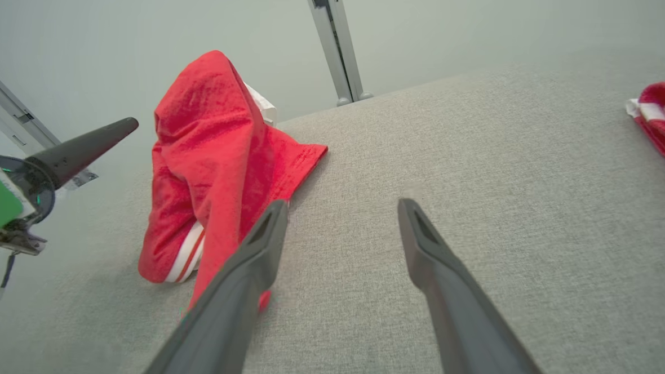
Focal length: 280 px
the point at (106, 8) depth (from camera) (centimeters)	66.1
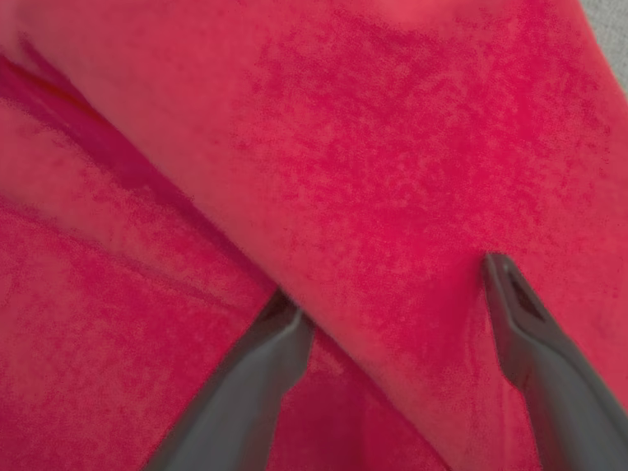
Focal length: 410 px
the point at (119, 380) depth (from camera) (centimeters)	11.2
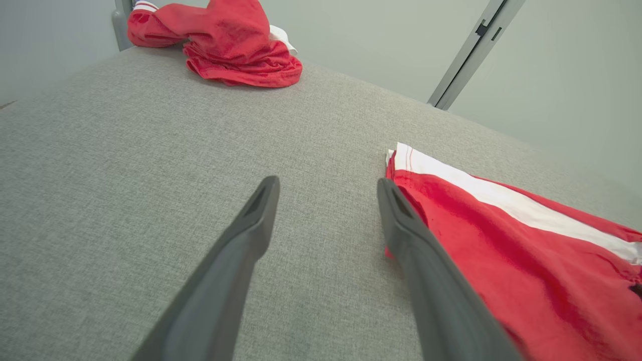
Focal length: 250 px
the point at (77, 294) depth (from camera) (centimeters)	13.5
